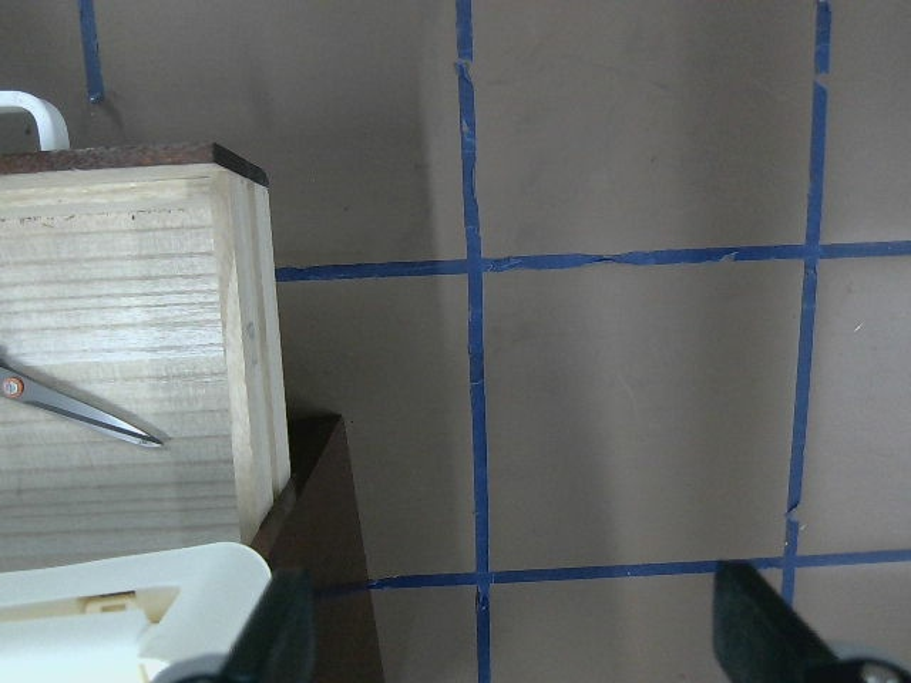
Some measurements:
How long is a straight line from the fingertips to the scissors at (17, 387)? 0.306m.
